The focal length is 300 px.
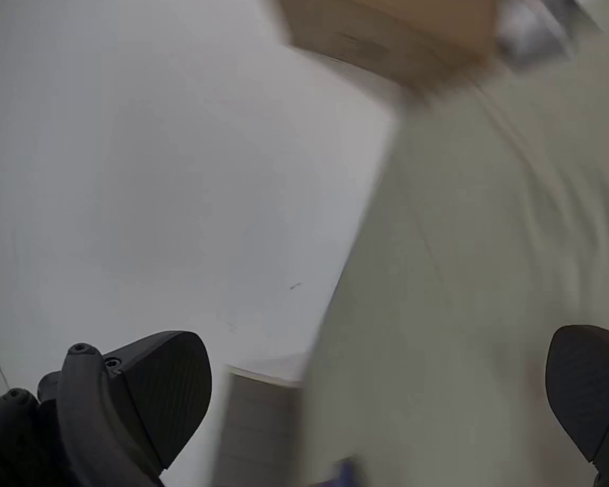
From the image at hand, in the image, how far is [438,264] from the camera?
21.15 inches

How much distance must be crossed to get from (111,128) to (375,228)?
1158 mm

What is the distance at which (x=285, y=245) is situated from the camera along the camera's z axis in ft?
4.168

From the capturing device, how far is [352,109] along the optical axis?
1.053 m

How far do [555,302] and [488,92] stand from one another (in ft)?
1.356

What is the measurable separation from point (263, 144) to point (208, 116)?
0.245 metres

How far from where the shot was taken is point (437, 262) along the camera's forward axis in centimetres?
54.7

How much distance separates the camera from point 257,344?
1.481 metres

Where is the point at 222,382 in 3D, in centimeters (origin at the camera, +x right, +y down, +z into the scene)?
(-48.3, 78.0, 159.5)

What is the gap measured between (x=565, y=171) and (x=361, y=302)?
29.18 inches

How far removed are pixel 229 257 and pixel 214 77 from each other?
2.390 ft

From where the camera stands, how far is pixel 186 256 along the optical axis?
1302 millimetres

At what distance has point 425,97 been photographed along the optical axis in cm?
76.9

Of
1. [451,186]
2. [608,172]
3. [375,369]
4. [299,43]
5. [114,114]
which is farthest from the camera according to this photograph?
[114,114]

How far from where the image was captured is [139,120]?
3.521 feet

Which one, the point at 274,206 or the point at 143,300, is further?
the point at 143,300

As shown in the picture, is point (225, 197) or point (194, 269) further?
point (194, 269)

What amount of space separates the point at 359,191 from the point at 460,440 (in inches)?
38.31

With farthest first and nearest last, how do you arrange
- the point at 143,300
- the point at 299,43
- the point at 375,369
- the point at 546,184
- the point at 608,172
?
the point at 143,300 → the point at 299,43 → the point at 375,369 → the point at 546,184 → the point at 608,172

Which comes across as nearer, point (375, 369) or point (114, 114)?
point (375, 369)

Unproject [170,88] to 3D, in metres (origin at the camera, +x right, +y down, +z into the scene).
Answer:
(-0.559, -0.566, 1.025)

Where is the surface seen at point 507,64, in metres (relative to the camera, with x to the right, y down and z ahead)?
(0.355, -0.315, 0.385)

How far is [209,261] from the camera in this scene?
130.7 centimetres
